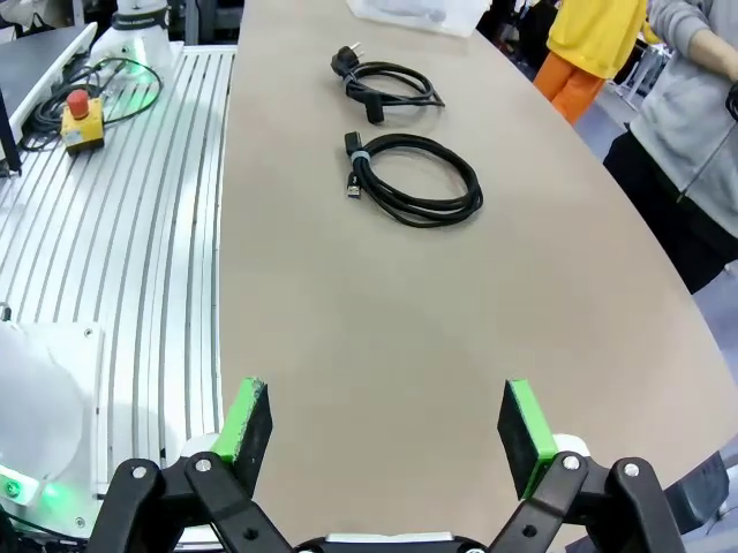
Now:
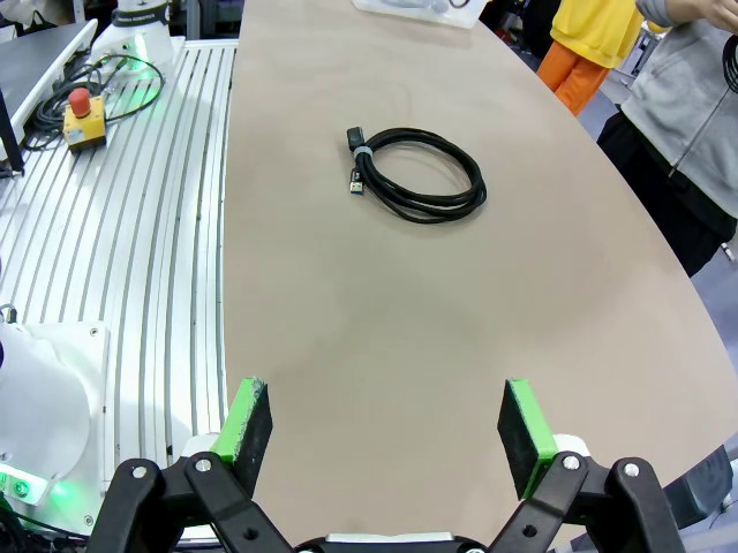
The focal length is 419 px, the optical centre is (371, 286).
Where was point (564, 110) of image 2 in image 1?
[561, 119]
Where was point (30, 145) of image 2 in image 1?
[28, 146]
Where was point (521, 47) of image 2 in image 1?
[517, 58]
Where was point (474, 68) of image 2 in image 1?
[471, 76]
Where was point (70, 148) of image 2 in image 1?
[68, 149]
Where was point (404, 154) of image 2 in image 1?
[401, 160]
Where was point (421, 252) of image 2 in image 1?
[418, 256]
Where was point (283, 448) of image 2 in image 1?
[278, 449]
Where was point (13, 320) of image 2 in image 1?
[7, 319]
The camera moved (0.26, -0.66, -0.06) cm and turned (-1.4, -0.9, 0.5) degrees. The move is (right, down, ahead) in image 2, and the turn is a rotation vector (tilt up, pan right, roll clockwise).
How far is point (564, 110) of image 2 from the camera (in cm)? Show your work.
Match in image 1: (561, 119)
Lens distortion: too large to triangulate
Depth ~ 68.2 cm
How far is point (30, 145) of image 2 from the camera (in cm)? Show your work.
Match in image 1: (28, 146)
Lens distortion: too large to triangulate
Depth ~ 56.2 cm
